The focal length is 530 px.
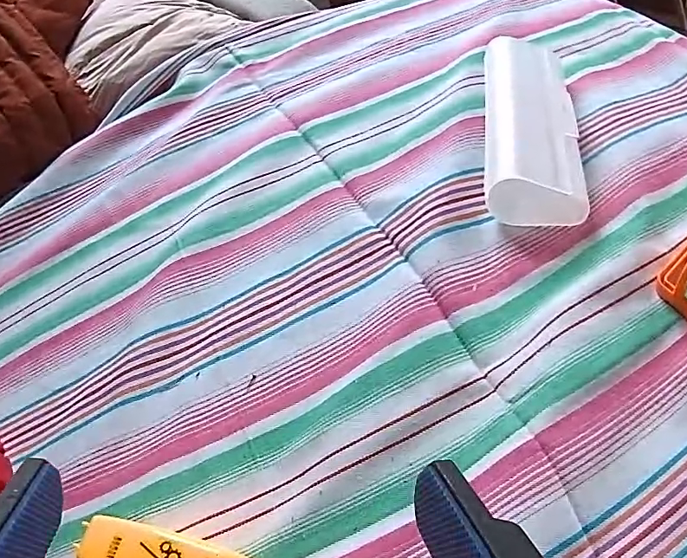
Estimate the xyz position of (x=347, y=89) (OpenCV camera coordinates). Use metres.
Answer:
(0.007, -0.135, 0.366)

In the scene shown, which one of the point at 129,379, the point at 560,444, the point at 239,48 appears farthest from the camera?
the point at 239,48

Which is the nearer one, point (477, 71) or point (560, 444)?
point (560, 444)

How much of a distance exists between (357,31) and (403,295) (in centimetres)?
28.4

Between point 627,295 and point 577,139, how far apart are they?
0.315 feet

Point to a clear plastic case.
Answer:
(531, 137)

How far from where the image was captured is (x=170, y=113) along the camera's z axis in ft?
1.306

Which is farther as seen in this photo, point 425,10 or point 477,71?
point 425,10

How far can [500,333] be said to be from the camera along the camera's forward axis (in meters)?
0.220

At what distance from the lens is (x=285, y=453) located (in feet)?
0.669

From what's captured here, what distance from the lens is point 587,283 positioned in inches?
8.86

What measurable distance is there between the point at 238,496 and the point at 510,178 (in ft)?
0.607

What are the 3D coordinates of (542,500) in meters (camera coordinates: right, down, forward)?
(0.073, 0.074, 0.166)

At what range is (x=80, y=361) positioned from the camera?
0.255 meters

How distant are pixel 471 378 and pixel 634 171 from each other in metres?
0.161

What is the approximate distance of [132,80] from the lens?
459 mm

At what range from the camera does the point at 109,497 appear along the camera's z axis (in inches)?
7.91

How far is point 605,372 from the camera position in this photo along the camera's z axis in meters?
0.196
